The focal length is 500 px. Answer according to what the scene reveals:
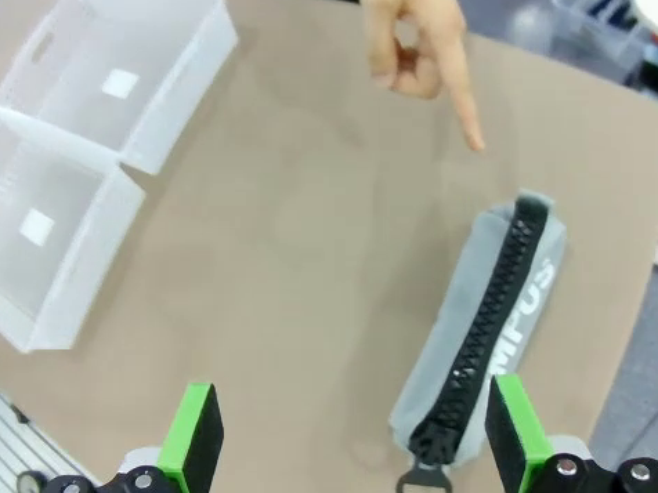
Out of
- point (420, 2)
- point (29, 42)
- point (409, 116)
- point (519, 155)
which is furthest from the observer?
point (29, 42)

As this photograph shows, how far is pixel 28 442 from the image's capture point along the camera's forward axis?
0.624 m

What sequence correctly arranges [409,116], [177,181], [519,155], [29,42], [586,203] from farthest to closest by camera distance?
[29,42], [177,181], [409,116], [519,155], [586,203]

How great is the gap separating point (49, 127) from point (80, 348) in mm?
247

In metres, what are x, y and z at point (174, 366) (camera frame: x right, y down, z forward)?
(-0.149, 0.116, 0.462)

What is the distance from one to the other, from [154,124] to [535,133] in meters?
0.379

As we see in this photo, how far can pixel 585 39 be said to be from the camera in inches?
56.15

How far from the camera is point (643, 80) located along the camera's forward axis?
0.903m

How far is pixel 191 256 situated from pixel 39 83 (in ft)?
1.231

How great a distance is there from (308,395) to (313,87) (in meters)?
0.312

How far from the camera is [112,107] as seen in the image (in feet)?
1.889

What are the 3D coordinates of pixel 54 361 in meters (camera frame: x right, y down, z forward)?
(-0.307, 0.127, 0.496)

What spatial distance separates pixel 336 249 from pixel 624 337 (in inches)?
10.70

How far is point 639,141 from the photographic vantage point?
1.386 feet

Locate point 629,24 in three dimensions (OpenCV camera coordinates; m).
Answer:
(0.996, -0.747, 1.350)

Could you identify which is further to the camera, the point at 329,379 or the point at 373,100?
the point at 373,100

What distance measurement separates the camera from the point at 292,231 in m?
0.475

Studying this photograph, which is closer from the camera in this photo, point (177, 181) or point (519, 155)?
point (519, 155)

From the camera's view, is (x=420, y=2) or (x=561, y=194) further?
(x=561, y=194)

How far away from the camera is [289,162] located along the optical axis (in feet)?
1.627

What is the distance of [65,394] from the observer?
48.1 centimetres

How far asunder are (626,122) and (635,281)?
0.534 ft

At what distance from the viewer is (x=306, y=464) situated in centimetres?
41.0
